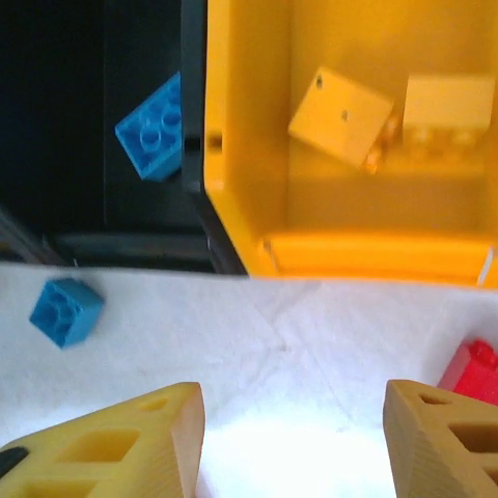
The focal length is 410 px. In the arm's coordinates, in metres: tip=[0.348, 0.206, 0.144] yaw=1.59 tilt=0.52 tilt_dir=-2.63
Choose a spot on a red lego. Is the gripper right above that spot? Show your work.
Red lego: at (475, 374)
Going straight down, the gripper lands at: (355, 314)
Error right in the image: about 0.055 m
Error up in the image: about -0.019 m
Image right, in the arm's axes = (cos(yaw), sin(yaw)) = (cos(1.59), sin(1.59)) = (-0.019, 1.000)
Image up, in the arm's axes = (-sin(yaw), cos(yaw)) = (-1.000, -0.019)
Move = error right * image right + error up * image up = 0.055 * (-0.019, 1.000) + (-0.019) * (-1.000, -0.019) = (0.018, 0.055) m
New position = tip + move = (0.348, 0.206) + (0.018, 0.055) = (0.366, 0.261) m
Length of the move = sqrt(0.018^2 + 0.055^2) = 0.058 m
Lined up (within 0.02 m)? 0.058 >= 0.02, so no
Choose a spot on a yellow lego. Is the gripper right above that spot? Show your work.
Yellow lego: at (347, 119)
Going straight down, the gripper lands at: (355, 314)
Error right in the image: about 0.001 m
Error up in the image: about 0.093 m
Image right, in the arm's axes = (cos(yaw), sin(yaw)) = (cos(1.59), sin(1.59)) = (-0.019, 1.000)
Image up, in the arm's axes = (-sin(yaw), cos(yaw)) = (-1.000, -0.019)
Move = error right * image right + error up * image up = 0.001 * (-0.019, 1.000) + 0.093 * (-1.000, -0.019) = (-0.093, -0.001) m
New position = tip + move = (0.348, 0.206) + (-0.093, -0.001) = (0.255, 0.205) m
Length of the move = sqrt((-0.093)^2 + (-0.001)^2) = 0.093 m
Lined up (within 0.02 m)? 0.093 >= 0.02, so no
